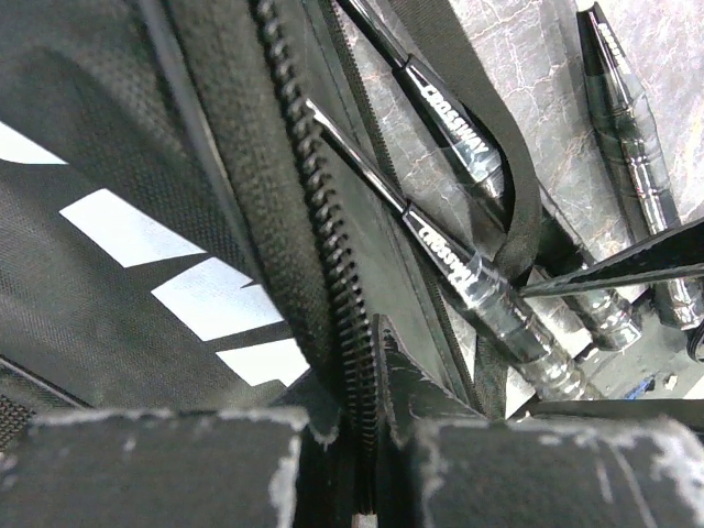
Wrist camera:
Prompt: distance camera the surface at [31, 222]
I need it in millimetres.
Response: 149

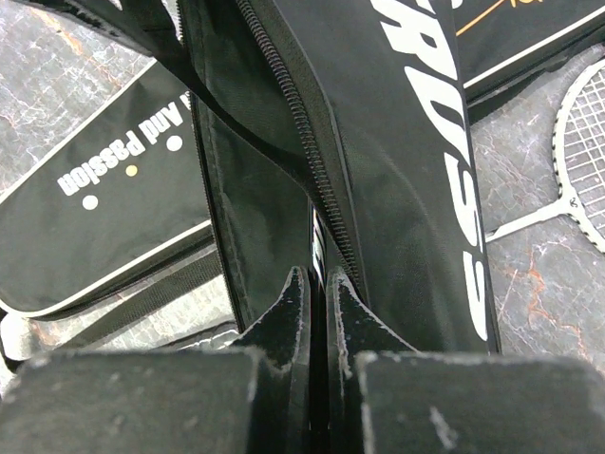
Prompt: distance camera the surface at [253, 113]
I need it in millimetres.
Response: 211

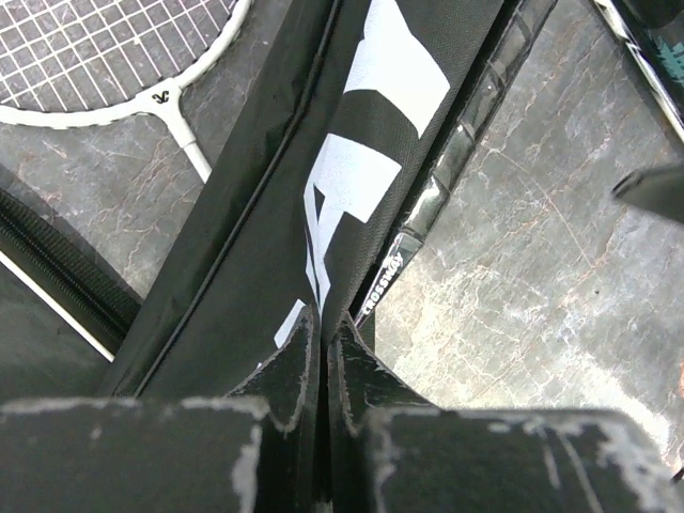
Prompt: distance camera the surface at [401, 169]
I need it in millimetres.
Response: 114

